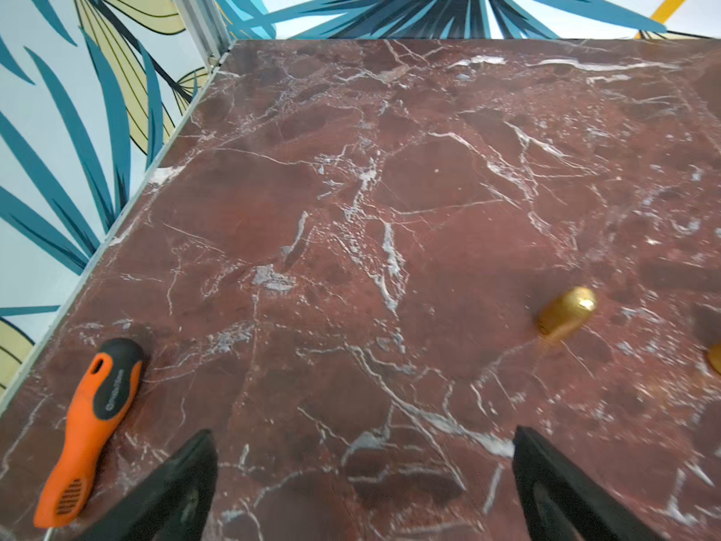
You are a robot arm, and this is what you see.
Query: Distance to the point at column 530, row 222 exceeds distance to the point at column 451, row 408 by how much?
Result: Approximately 4.9 centimetres.
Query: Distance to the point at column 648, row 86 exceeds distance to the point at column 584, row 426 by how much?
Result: Approximately 11.2 centimetres.
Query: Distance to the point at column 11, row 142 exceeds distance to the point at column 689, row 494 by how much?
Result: Approximately 9.5 centimetres.
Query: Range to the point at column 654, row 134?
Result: Approximately 24.0 centimetres.
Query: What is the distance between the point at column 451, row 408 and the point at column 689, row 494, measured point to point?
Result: Approximately 11.0 centimetres.
